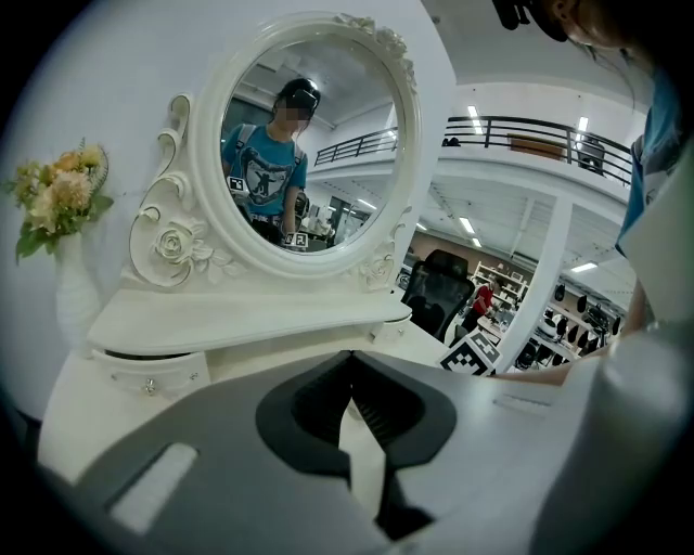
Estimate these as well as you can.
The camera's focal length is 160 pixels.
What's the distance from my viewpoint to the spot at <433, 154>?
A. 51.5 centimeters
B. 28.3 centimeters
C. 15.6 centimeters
A
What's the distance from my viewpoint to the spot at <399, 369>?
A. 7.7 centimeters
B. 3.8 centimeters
A
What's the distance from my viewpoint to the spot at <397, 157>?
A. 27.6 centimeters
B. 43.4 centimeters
B
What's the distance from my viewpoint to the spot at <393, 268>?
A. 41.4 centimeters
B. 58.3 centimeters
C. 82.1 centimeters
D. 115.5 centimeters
B
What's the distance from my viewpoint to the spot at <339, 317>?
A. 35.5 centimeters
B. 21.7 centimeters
A
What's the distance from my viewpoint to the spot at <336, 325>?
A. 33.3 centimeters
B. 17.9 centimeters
A
